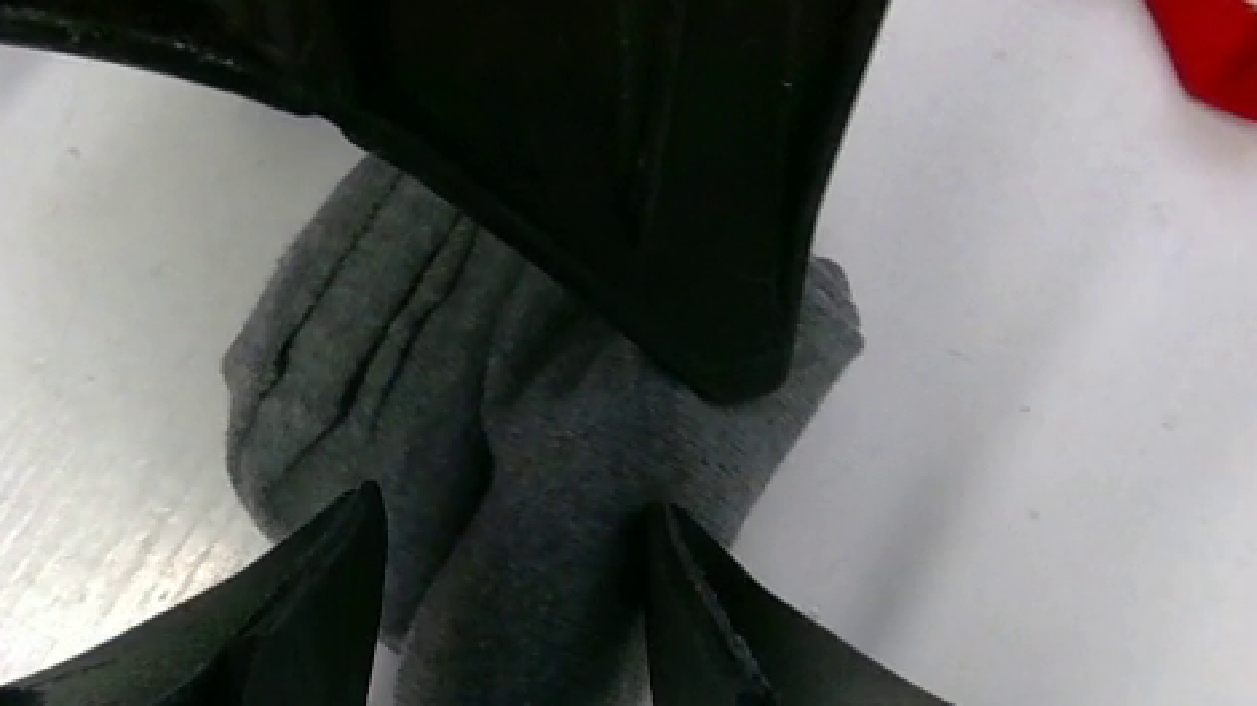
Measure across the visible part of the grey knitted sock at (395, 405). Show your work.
Actual size ≈ 4.2 cm
Endpoints: (250, 320), (487, 460)
Size in pixels = √((487 − 250)² + (460 − 320)²) = 275 px
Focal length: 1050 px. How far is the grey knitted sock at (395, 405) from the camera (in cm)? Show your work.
Distance from the camera = focal length × actual size / size in pixels = 1050 × 4.2 / 275 = 16.0 cm
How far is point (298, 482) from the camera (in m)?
0.156
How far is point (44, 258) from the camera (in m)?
0.172
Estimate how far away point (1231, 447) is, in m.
0.193
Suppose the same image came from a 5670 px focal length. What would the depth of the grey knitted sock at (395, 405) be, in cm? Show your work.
Distance from the camera = focal length × actual size / size in pixels = 5670 × 4.2 / 275 = 86.6 cm
